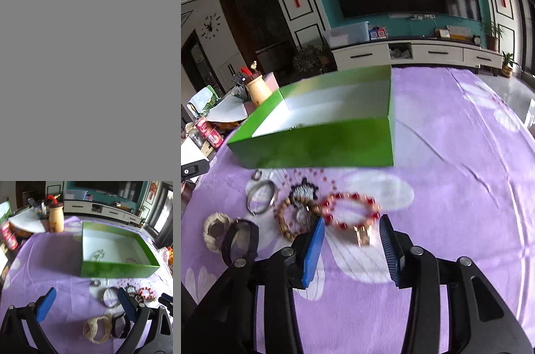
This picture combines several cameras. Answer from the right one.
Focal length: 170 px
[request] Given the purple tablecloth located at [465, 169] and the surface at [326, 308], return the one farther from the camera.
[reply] purple tablecloth located at [465, 169]
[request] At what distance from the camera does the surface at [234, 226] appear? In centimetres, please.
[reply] 17.6
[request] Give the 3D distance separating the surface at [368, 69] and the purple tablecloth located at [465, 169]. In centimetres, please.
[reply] 25.5
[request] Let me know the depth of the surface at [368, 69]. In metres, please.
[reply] 0.284
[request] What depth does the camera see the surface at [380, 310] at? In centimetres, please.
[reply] 11.4
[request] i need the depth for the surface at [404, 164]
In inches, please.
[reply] 8.2
